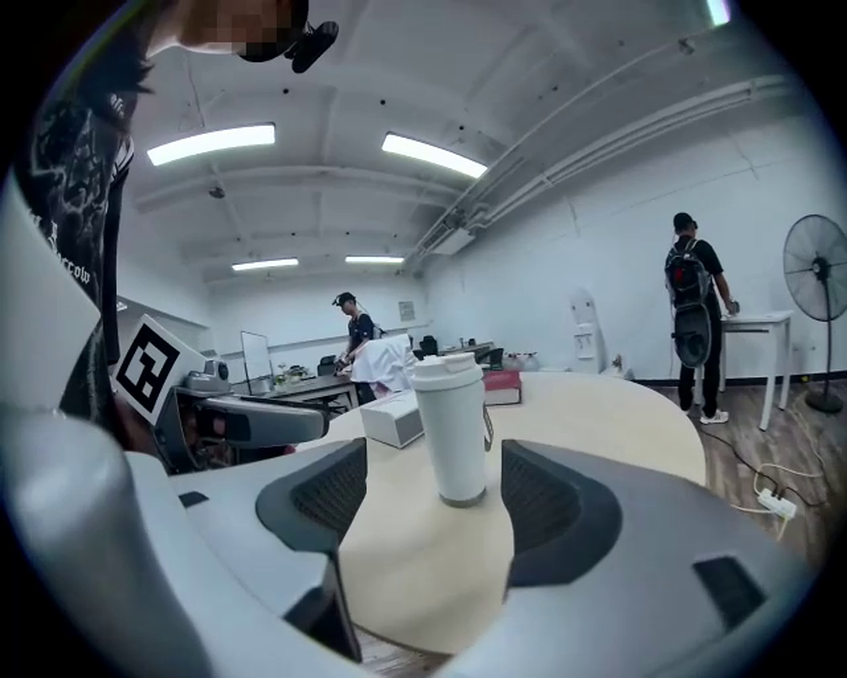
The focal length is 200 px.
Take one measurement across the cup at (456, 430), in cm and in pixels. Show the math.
Real size ≈ 7.2 cm
Endpoints: (425, 434), (484, 427)
Size in pixels = √((484 − 425)² + (434 − 427)²) = 59 px
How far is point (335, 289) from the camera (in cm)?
490.6
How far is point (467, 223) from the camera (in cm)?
331.4
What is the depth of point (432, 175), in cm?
278.6
